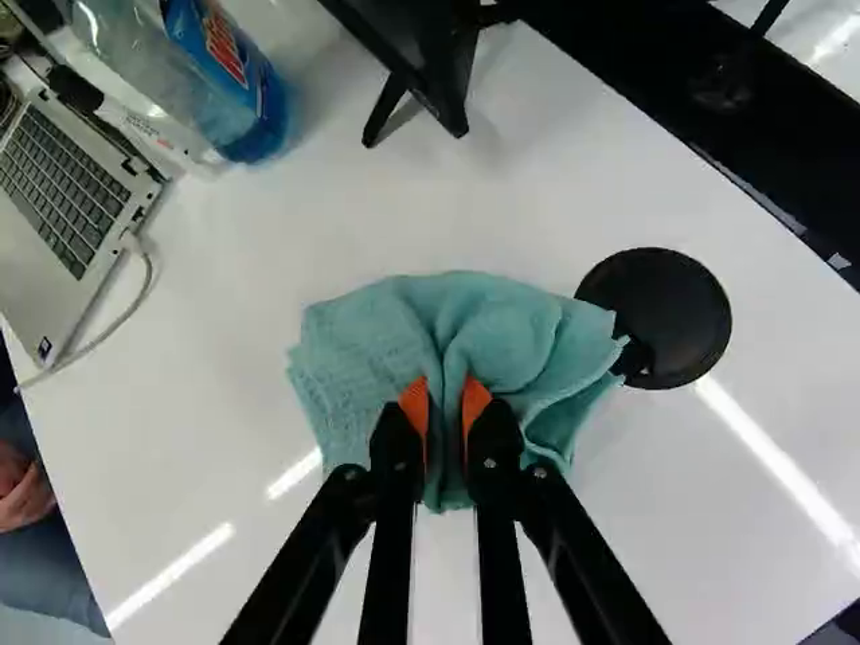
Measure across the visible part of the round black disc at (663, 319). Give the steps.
True size ~ 8.7 cm
Edges: (627, 250), (694, 379)
Apparent size = sqrt((694 - 627)**2 + (379 - 250)**2) = 145 px
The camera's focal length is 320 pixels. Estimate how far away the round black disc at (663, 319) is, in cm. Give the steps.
Depth = focal length * true size / apparent size = 320 * 8.7 / 145 = 19.2 cm
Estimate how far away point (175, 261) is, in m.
0.29
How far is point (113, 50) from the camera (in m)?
0.18
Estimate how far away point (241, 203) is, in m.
0.28
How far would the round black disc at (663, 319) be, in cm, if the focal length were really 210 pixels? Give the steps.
Depth = focal length * true size / apparent size = 210 * 8.7 / 145 = 12.6 cm
